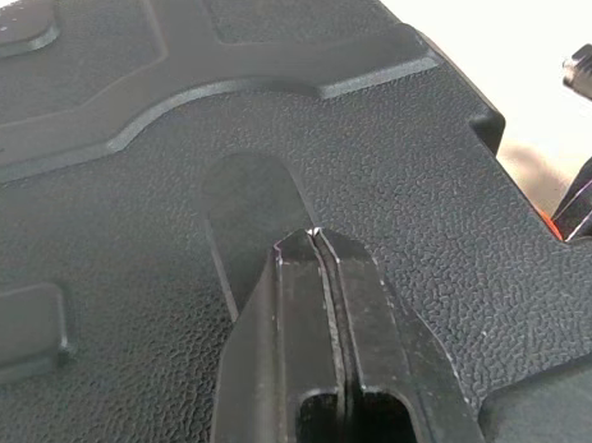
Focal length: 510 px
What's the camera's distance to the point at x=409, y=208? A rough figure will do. About 0.11 metres.
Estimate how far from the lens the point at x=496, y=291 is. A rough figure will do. About 0.10 metres.
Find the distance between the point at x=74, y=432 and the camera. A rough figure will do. About 0.08 metres.
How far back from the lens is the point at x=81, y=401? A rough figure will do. About 0.09 metres.
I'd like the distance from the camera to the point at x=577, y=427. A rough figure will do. About 0.09 metres.
